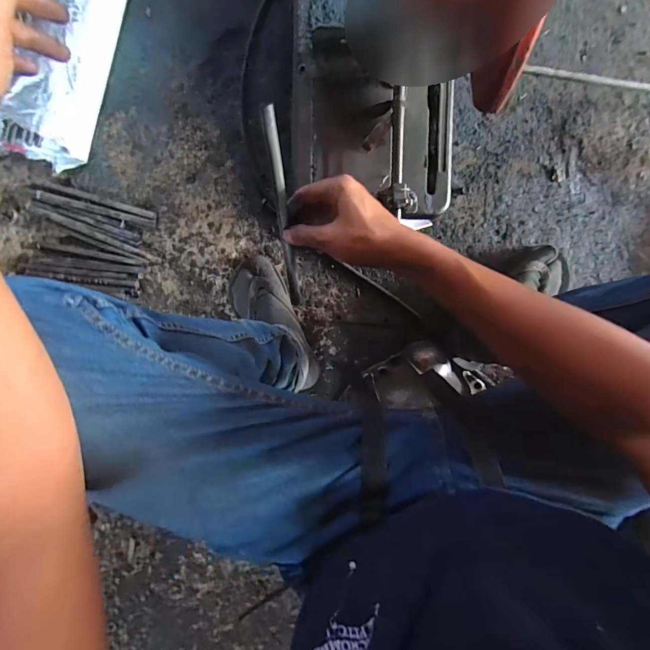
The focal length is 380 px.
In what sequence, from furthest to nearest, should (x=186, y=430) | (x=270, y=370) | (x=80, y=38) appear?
(x=80, y=38)
(x=270, y=370)
(x=186, y=430)

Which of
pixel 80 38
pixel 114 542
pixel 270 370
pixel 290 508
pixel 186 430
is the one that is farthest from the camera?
pixel 114 542

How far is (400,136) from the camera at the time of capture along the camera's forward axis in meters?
0.586

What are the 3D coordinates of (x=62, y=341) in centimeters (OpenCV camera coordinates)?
(-18.9, 1.2, 27.7)

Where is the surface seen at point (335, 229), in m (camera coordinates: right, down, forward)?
(0.009, -0.084, 0.338)

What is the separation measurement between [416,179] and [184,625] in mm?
971

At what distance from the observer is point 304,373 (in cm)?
61.1

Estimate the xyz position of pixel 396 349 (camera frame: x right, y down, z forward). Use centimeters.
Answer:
(13.0, 4.5, 70.5)

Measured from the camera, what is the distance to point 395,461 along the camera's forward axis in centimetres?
38.2

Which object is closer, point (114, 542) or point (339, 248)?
point (339, 248)

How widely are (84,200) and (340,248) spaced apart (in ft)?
1.938

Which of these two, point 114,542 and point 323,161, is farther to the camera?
point 114,542

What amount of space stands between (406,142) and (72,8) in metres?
0.557

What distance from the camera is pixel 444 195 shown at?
2.046 feet

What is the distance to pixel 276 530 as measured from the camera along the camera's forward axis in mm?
367

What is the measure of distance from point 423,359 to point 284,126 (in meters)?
0.474

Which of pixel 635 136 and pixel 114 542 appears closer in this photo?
pixel 635 136

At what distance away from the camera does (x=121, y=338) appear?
12.10 inches

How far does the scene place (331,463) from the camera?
14.49 inches

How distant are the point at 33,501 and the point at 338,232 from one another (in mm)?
287

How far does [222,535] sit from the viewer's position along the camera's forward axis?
358 mm

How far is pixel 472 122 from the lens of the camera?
0.671 meters

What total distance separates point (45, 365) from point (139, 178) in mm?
559
